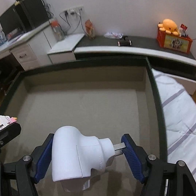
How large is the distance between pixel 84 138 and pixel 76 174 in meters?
0.033

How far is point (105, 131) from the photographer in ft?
0.537

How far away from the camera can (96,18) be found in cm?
96.7

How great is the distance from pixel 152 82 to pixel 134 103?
0.054 meters

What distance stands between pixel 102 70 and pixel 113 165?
0.160m

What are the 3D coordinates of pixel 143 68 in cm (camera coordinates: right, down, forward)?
(8.2, -5.3, 18.4)

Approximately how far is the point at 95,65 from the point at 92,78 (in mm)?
30

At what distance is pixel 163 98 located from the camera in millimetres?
175

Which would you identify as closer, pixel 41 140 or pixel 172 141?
pixel 172 141

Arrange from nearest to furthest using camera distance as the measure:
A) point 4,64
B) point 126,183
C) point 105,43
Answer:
point 126,183
point 105,43
point 4,64

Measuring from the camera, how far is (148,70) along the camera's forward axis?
16.0 centimetres

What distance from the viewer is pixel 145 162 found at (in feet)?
0.221

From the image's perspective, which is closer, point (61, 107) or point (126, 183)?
point (126, 183)

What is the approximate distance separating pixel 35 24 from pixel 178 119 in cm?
127.5

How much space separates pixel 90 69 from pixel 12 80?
6.564 ft

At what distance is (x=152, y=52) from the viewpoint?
31.39 inches

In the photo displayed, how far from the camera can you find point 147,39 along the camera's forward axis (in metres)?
0.952

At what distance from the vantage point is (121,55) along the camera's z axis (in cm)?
88.1

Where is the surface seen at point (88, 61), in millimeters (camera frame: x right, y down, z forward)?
(-15, -65, 196)

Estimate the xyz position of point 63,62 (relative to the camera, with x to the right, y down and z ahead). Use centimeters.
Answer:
(-6.5, -6.9, 20.4)

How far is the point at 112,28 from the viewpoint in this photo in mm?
1031

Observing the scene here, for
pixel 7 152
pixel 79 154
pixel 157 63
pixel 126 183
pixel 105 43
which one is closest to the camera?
pixel 79 154
